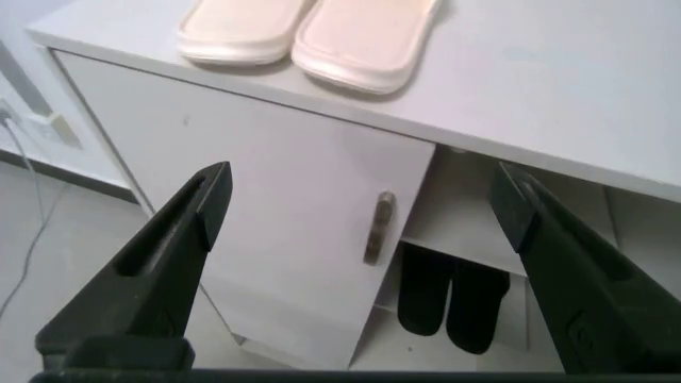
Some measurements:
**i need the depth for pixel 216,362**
Around 73.5 cm.

